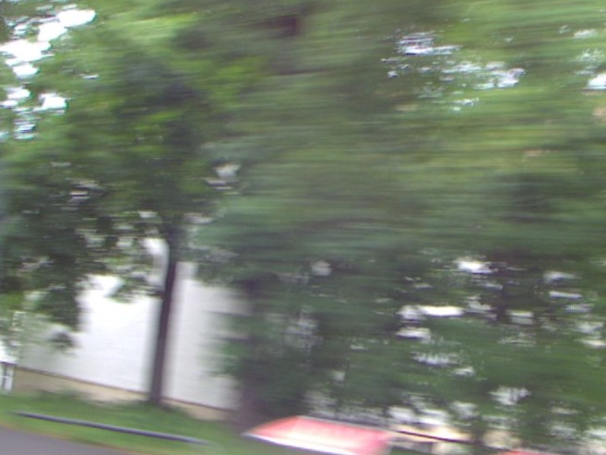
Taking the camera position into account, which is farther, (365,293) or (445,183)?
(365,293)

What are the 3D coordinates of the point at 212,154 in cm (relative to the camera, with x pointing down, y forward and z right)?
(-71, 982, -95)

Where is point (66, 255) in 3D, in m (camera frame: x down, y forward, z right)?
(0.57, 18.76, -4.83)

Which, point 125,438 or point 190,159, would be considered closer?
point 125,438

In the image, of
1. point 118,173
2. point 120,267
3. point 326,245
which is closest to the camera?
point 326,245

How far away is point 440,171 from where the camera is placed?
590cm

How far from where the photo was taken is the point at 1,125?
14942 mm

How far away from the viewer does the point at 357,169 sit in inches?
285

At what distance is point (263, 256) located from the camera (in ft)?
33.6

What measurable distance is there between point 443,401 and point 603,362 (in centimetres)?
156

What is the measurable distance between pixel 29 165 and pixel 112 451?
10.2 m

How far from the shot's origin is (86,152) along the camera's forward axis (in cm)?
1668

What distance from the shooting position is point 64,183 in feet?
56.4

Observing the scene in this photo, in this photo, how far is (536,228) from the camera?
31.0 ft

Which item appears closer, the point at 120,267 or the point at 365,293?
the point at 365,293

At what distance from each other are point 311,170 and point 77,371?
24.7 meters

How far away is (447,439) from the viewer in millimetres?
34315

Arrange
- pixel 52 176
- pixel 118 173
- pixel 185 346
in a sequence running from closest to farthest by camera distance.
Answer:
pixel 118 173 < pixel 52 176 < pixel 185 346

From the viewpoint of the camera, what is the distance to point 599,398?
30.3 feet

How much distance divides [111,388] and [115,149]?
13.9 m

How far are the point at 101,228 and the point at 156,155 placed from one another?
508cm

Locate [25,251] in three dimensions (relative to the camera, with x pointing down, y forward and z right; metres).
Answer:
(0.49, 18.43, -5.59)

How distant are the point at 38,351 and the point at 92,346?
2875 mm
